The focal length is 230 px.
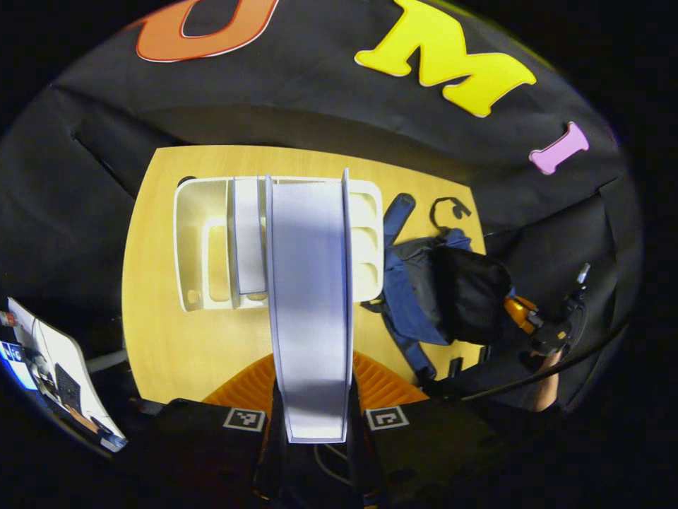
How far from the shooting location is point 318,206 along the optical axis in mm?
98

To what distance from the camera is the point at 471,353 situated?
0.641 meters

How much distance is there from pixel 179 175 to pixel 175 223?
0.937ft

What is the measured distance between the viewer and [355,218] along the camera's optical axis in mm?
368

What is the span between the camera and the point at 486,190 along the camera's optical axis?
0.747 metres

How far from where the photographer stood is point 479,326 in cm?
45.4

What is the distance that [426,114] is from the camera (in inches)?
15.71

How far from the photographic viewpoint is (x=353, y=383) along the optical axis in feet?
0.312

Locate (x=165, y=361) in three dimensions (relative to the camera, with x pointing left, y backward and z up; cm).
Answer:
(38.3, -33.4, -27.7)

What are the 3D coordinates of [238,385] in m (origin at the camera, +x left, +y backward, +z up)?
(0.048, -0.085, -0.074)

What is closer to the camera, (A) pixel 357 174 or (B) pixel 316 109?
(B) pixel 316 109

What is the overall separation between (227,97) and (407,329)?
0.758 m

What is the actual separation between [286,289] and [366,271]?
0.991 ft

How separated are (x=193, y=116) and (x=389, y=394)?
25.26 inches

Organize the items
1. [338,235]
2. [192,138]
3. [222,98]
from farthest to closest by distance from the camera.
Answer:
[192,138] > [222,98] > [338,235]

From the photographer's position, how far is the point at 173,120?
0.341 m

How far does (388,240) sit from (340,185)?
1.548 feet

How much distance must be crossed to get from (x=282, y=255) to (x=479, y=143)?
655 millimetres

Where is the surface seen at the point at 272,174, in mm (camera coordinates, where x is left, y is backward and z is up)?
(166, -526, 236)

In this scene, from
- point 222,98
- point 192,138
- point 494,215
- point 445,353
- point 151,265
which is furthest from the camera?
point 494,215

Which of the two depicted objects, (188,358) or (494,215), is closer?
(188,358)

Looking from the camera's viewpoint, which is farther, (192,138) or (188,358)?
(192,138)

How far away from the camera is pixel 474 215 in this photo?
754mm
